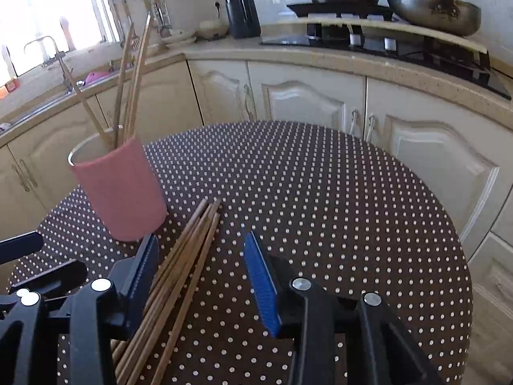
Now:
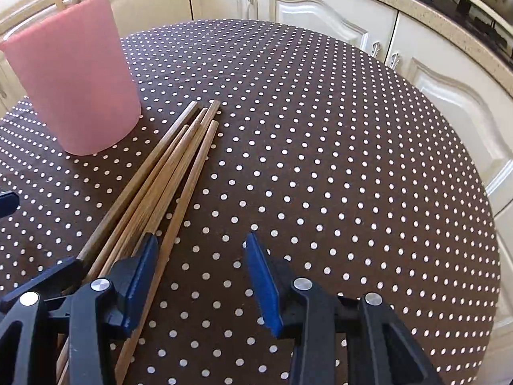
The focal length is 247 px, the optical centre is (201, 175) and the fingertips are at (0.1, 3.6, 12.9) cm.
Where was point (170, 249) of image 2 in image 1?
[190, 300]
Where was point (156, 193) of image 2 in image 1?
[183, 260]
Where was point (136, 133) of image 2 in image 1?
[165, 225]
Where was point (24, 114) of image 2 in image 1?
[74, 209]
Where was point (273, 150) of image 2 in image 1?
[268, 229]
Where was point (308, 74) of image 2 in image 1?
[292, 166]
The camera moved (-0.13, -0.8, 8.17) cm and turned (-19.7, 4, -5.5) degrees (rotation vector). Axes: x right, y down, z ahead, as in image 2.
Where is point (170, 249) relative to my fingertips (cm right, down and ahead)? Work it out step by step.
Match in image 1: (190, 300)
Lens distortion: too large to triangulate
Depth ≈ 12.5 cm
Right of the camera ≈ -1.6 cm
Down from the camera ≈ 3.9 cm
From the fingertips = (right, down, depth) − fingertips = (-1.6, 3.9, 12.5) − (0.1, 3.6, 12.9) = (-1.7, 0.3, -0.4) cm
Between the fingers? yes
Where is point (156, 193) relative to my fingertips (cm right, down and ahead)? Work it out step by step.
Match in image 1: (183, 260)
Lens distortion: too large to triangulate
Depth ≈ 14.0 cm
Right of the camera = (x − centre x) × depth ÷ focal length = (156 − 201) × 14.0 ÷ 247 = -2.6 cm
Down from the camera = (y − centre y) × depth ÷ focal length = (193 − 175) × 14.0 ÷ 247 = 1.0 cm
From the fingertips = (right, down, depth) − fingertips = (-2.6, 1.0, 14.0) − (0.1, 3.6, 12.9) = (-2.7, -2.6, 1.1) cm
Between the fingers? no
